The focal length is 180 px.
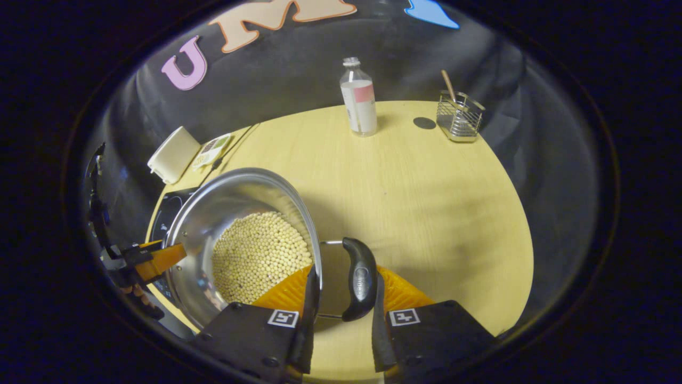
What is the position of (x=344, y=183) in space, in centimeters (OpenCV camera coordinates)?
(0.4, -2.5, 29.6)

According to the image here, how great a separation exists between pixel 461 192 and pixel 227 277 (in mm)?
399

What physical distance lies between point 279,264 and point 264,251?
3.0 cm

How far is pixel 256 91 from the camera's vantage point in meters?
0.386

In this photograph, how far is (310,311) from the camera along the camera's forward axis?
0.229 feet

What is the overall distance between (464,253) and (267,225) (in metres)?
0.282

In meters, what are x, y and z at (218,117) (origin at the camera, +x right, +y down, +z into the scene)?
(-0.466, -0.340, 0.452)

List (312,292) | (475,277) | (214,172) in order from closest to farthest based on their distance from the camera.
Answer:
(312,292), (475,277), (214,172)

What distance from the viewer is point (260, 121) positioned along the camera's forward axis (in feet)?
1.658

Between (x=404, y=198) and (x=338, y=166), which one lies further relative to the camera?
(x=338, y=166)

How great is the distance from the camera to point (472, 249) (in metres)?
0.186

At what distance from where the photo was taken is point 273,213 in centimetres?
21.7

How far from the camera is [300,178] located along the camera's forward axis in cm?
32.4

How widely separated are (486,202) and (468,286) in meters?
0.162

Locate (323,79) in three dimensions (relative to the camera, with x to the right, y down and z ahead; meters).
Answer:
(-0.052, -0.369, 0.368)

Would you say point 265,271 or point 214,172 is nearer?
point 265,271

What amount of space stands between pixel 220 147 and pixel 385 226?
0.575 metres

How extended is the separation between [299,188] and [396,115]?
0.327 meters

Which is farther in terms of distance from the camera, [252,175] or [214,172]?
[214,172]

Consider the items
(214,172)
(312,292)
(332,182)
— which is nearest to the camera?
(312,292)

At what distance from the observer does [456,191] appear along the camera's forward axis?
243 millimetres

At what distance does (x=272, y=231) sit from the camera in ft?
0.679

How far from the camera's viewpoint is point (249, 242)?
20.5cm
